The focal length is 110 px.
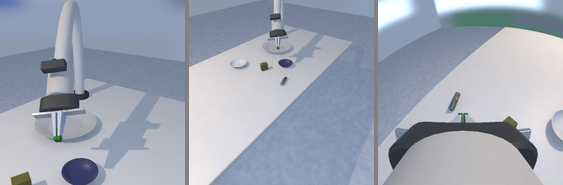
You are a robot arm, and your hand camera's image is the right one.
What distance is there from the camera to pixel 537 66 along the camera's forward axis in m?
0.45

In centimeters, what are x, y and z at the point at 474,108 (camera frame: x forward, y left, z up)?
(33.0, -1.1, -4.6)

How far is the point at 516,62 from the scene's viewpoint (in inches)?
19.20

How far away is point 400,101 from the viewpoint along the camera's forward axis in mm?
1446

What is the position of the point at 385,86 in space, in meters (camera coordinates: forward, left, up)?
(1.820, 1.714, 0.121)

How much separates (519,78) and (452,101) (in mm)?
262

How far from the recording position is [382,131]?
1074 millimetres

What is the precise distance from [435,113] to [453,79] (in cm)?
16.7

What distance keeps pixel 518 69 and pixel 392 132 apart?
53.5 cm

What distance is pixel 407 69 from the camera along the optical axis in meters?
2.17

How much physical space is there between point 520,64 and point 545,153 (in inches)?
15.24

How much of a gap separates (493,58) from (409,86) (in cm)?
161.4

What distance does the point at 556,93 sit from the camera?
0.32 m

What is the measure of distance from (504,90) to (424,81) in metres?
1.60

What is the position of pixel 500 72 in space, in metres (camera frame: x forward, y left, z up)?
(0.443, -0.123, 0.082)

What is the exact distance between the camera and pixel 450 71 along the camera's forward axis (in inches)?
72.23

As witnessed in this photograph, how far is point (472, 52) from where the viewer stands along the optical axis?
228.4 cm

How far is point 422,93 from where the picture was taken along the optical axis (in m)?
1.51
